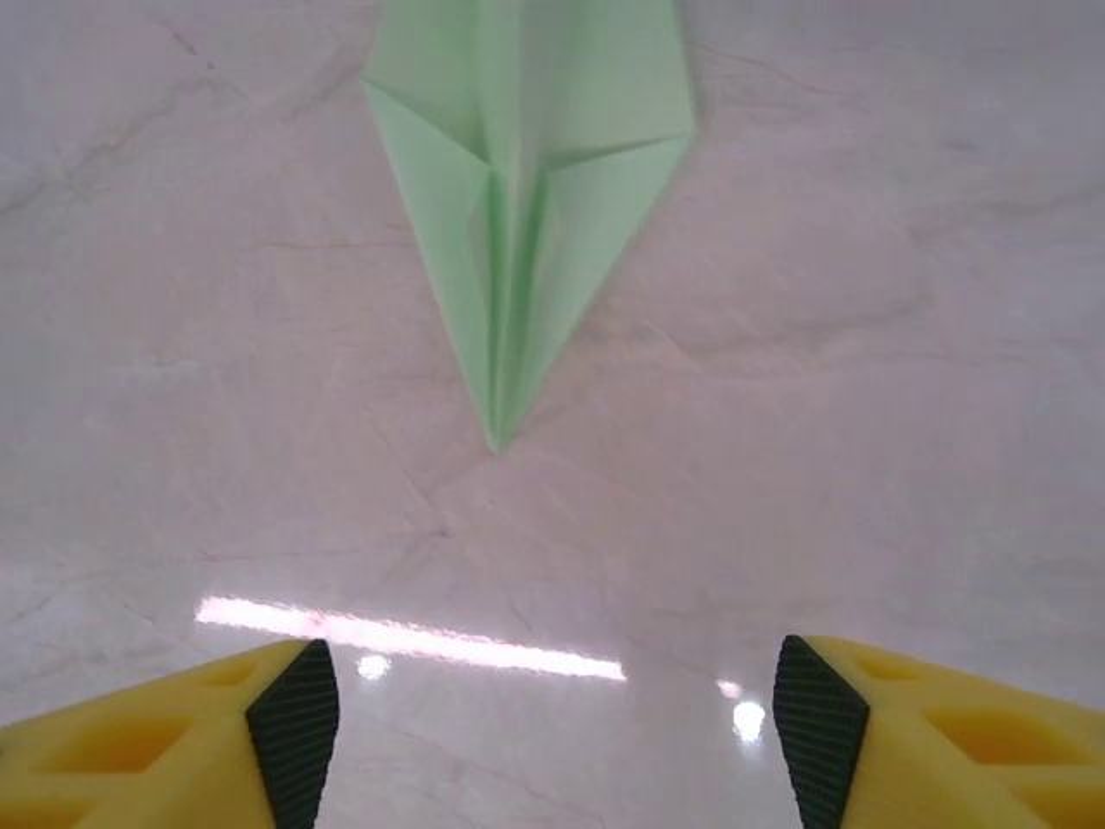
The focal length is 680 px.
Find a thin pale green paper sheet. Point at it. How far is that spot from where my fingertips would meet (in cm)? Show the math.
Where the fingertips would meet: at (555, 672), depth ≈ 9.3 cm
Thin pale green paper sheet: at (536, 120), depth ≈ 23.8 cm
Forward = object depth - fingertip depth = 23.8 - 9.3 = 14.5 cm
Right of the fingertips ≈ -0.4 cm
Down from the fingertips ≈ -14.0 cm
Total distance = √(forward² + right² + down²) = √(14.5² + (-0.4)² + (-14.0)²) = 20.2 cm
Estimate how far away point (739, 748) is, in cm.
28.1
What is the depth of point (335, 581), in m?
0.274
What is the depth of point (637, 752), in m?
0.283
